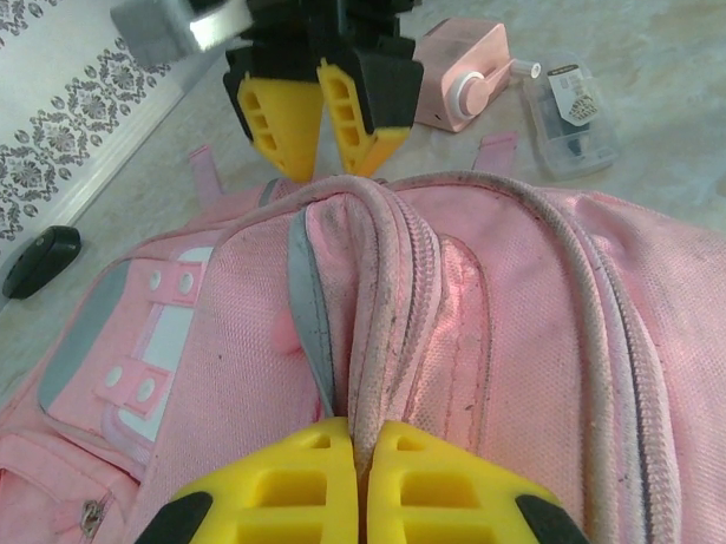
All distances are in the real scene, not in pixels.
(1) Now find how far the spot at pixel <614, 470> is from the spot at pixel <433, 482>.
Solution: 4.2 cm
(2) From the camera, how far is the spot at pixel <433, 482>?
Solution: I'd estimate 7.2 cm.
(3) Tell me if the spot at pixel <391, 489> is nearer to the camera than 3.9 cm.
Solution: nope
